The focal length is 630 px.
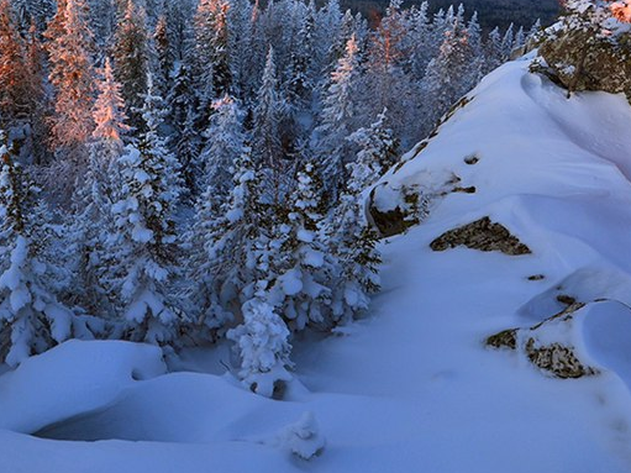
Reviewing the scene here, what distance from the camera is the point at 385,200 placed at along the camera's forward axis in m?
23.4

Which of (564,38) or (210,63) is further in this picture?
(210,63)

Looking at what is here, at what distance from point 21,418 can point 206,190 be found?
11.5 m

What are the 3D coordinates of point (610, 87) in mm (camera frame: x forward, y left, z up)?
(23036, -9275, 5097)

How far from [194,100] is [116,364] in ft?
133

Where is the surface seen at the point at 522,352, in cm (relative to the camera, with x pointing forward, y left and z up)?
(1402, -379, -215)

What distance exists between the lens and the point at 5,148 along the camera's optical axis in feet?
46.5

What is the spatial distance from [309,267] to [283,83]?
146 feet

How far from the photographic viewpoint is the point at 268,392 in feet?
45.3

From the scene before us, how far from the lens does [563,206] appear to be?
60.7ft

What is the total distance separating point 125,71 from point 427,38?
3323 centimetres

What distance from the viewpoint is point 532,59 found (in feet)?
84.9

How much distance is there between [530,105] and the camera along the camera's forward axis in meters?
23.1

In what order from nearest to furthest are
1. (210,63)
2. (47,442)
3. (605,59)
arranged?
(47,442), (605,59), (210,63)

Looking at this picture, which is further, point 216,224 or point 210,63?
point 210,63

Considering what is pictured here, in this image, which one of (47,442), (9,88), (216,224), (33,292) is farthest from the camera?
(9,88)

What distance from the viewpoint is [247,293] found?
684 inches

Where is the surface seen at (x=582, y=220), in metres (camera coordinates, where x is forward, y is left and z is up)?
(18.11, -6.44, 0.57)

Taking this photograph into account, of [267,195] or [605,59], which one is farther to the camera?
[605,59]

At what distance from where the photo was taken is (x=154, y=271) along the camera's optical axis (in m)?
16.4

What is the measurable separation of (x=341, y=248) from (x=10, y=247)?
8.60 meters

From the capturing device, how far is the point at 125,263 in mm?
16848

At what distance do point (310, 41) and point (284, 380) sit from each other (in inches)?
2049
